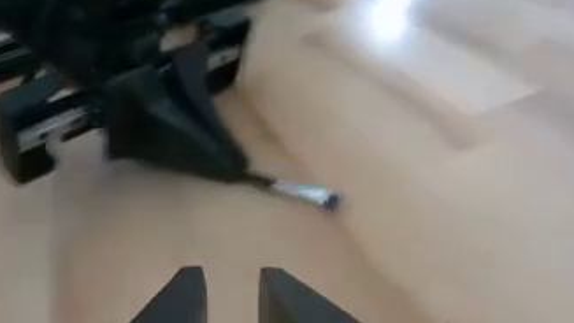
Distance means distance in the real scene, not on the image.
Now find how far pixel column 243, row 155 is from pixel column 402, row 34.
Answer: 7.0 inches
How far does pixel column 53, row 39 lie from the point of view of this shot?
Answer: 11.6 inches
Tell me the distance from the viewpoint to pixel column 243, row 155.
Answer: 12.2 inches
